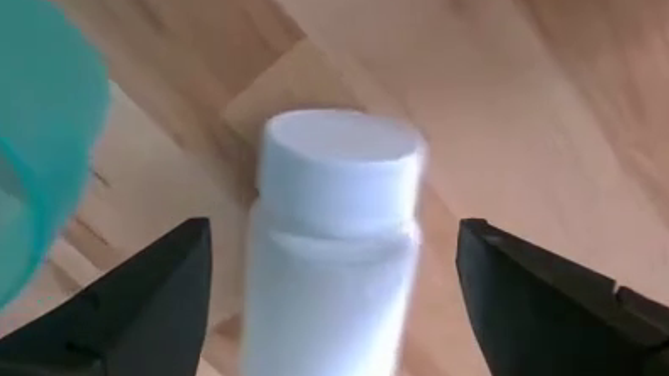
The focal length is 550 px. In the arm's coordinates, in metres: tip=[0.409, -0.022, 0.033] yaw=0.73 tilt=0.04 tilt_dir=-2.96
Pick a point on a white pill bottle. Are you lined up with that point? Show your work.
White pill bottle: at (331, 270)
Going straight down, the gripper lands at: (344, 225)
Offset right in the picture ≈ -0.003 m
Offset up in the picture ≈ -0.009 m
Picture right, in the arm's axes = (cos(yaw), sin(yaw)) = (cos(0.73), sin(0.73)) = (0.745, 0.667)
Picture up, in the arm's axes = (-sin(yaw), cos(yaw)) = (-0.667, 0.745)
Move = offset right · picture right + offset up · picture up = -0.003 · (0.745, 0.667) + (-0.009) · (-0.667, 0.745) = (0.004, -0.009) m
Goal = tip + move = (0.409, -0.022) + (0.004, -0.009) = (0.413, -0.031) m
Length of the move = √(0.004² + (-0.009)²) = 0.010 m
Lined up (within 0.02 m)? 0.010 < 0.02, so yes
